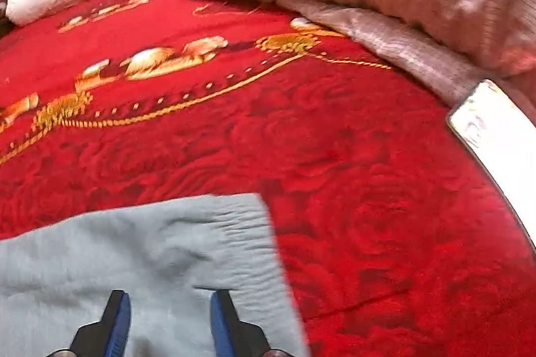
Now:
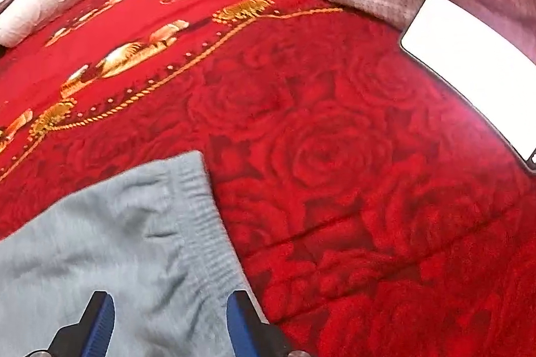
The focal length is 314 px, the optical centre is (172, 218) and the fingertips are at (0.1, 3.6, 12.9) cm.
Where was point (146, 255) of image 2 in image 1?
[189, 308]
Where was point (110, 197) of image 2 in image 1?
[152, 231]
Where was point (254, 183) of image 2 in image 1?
[309, 242]
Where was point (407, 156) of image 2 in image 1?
[450, 238]
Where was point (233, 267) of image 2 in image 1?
[296, 337]
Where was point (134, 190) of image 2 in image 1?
[180, 226]
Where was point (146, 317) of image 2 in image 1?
out of view
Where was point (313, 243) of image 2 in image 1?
[363, 317]
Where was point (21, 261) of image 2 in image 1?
[15, 278]
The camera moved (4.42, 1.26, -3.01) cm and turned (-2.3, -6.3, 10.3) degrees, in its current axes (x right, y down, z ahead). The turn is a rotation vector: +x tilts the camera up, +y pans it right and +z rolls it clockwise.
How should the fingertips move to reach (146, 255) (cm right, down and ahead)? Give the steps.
Same point in image 1: (189, 308)
Lens distortion: small
Without the rotation = (189, 308) rotated by (2.3, 6.3, -10.3) degrees = (238, 288)
Disparity in x = 238 - 146 = 92 px
Pixels from centre = 238 - 172 = 66 px
Depth = (focal length × move right - pixels from centre × move ahead) / disparity = (314 × 4.42 - 66 × (-3.01)) / 92 = (1387.88 - (-198.66)) / 92 = 1586.54 / 92 = 17.2 cm
Right of the camera = (x - centre x) × depth / focal length = (146 - 172) × 17.2 / 314 = -1.4 cm
Down from the camera = (y - centre y) × depth / focal length = (255 - 218) × 17.2 / 314 = 2.0 cm
Offset = (right, down, depth) - fingertips = (-1.4, 2.0, 17.2) - (0.1, 3.6, 12.9) = (-1.5, -1.6, 4.3) cm
Between the fingers? no
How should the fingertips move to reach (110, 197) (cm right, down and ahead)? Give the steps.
Same point in image 1: (152, 231)
Lens distortion: small
Without the rotation = (152, 231) rotated by (2.3, 6.3, -10.3) degrees = (188, 219)
Disparity in x = 188 - 110 = 78 px
Pixels from centre = 188 - 172 = 16 px
Depth = (focal length × move right - pixels from centre × move ahead) / disparity = (314 × 4.42 - 16 × (-3.01)) / 78 = (1387.88 - (-48.16)) / 78 = 1436.04 / 78 = 18.4 cm
Right of the camera = (x - centre x) × depth / focal length = (110 - 172) × 18.4 / 314 = -3.6 cm
Down from the camera = (y - centre y) × depth / focal length = (197 - 218) × 18.4 / 314 = -1.2 cm
Offset = (right, down, depth) - fingertips = (-3.6, -1.2, 18.4) - (0.1, 3.6, 12.9) = (-3.7, -4.8, 5.5) cm
Between the fingers? no
